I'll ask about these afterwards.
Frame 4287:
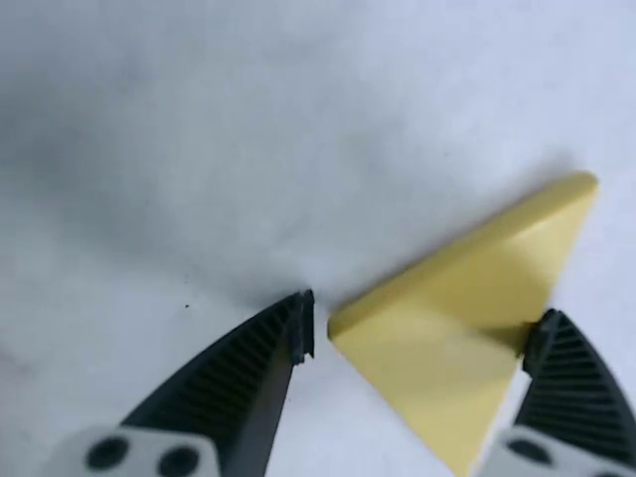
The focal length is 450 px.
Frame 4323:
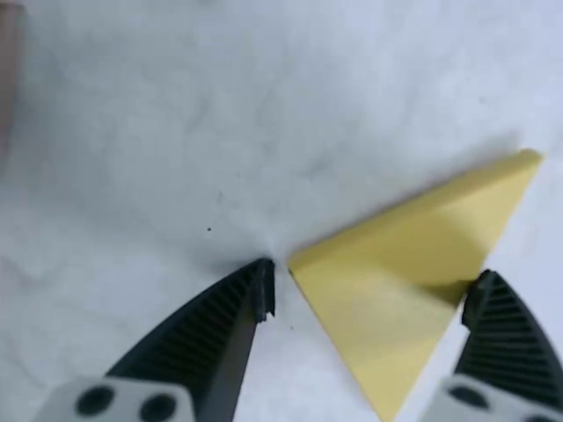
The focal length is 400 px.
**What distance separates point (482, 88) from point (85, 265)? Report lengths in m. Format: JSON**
{"value_m": 0.138}

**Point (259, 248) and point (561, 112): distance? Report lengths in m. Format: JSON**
{"value_m": 0.100}

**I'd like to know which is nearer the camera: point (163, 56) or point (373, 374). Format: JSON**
{"value": "point (163, 56)"}

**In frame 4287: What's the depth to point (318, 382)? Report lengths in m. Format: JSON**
{"value_m": 0.156}

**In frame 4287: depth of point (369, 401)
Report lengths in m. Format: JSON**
{"value_m": 0.159}

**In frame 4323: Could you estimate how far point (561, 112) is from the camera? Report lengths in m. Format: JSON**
{"value_m": 0.116}

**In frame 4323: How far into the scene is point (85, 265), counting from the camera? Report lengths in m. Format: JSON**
{"value_m": 0.139}

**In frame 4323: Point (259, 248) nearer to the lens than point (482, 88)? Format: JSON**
{"value": false}

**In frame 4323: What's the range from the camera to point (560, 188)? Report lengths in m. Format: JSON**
{"value_m": 0.126}

